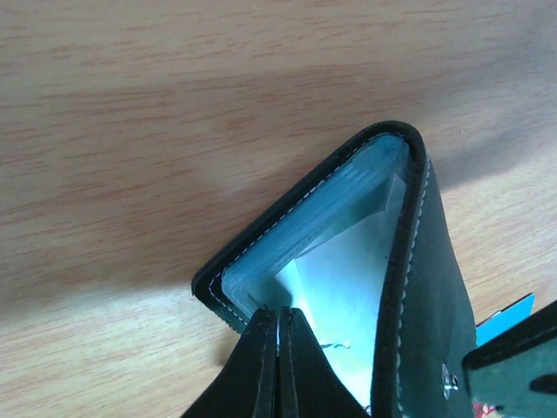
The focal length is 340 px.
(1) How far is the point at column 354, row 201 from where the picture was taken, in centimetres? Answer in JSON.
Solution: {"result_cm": 10.1}
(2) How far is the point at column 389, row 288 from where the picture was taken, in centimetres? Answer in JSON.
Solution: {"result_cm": 7.1}
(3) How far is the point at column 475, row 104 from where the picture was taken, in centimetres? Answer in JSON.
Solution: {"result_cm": 12.0}
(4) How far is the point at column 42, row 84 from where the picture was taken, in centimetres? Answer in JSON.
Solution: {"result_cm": 6.8}
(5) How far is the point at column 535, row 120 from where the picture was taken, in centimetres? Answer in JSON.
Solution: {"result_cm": 13.8}
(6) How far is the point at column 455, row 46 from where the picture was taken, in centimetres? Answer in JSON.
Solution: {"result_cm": 10.6}
